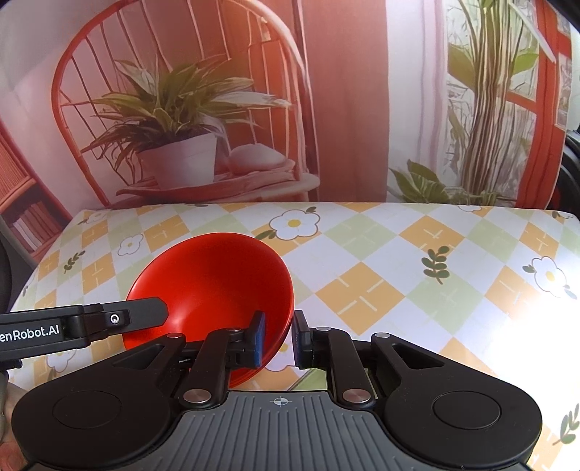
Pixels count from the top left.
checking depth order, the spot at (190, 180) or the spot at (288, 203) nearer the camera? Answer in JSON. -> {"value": "spot at (288, 203)"}
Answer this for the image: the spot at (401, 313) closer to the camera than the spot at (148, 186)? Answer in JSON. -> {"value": true}
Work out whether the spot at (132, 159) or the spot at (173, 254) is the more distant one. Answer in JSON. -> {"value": "spot at (132, 159)"}
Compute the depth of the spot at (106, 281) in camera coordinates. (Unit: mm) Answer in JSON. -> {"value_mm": 301}
